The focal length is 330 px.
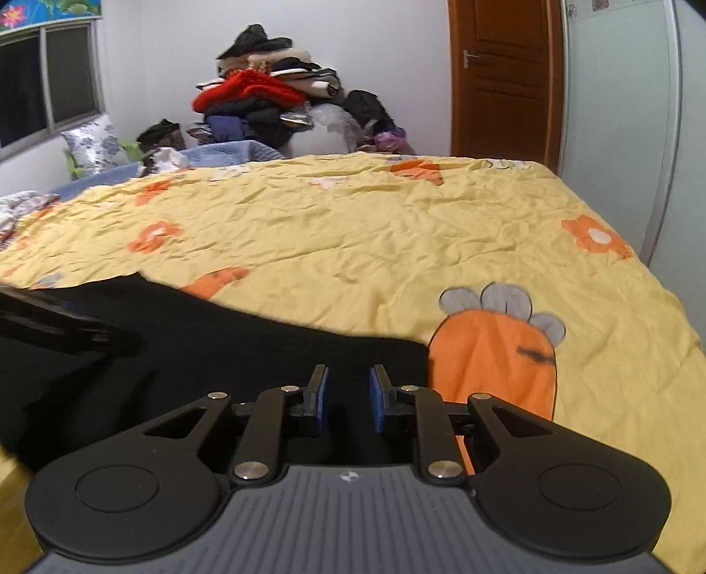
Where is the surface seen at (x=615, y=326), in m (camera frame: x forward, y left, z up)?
(0.191, -0.202, -0.022)

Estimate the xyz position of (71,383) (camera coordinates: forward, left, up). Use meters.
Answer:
(0.177, 0.211, -0.066)

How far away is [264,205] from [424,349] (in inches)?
13.33

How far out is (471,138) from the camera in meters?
2.048

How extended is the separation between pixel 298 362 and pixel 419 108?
2.361 meters

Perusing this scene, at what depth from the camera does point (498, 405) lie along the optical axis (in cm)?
8.3

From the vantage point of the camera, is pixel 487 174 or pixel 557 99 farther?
pixel 557 99

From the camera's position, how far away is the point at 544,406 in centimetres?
15.6

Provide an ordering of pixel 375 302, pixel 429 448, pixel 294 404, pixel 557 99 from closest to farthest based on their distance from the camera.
pixel 429 448 < pixel 294 404 < pixel 375 302 < pixel 557 99

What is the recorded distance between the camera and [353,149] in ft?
6.213

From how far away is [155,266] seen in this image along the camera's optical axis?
339mm

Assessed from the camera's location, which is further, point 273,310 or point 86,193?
point 86,193

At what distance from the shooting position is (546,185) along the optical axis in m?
0.435

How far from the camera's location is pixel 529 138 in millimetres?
1936

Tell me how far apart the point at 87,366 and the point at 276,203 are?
1.095ft

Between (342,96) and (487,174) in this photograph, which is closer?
(487,174)

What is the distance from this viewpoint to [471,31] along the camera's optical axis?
1587mm

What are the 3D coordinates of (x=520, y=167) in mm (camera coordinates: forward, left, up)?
(518, -313, 238)

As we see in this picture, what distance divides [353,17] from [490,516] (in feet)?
8.536

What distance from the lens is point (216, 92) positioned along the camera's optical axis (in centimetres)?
156.9

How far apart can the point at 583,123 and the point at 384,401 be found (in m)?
1.261

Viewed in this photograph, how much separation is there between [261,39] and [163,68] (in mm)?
1209

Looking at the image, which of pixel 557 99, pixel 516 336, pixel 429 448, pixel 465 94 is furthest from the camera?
pixel 465 94
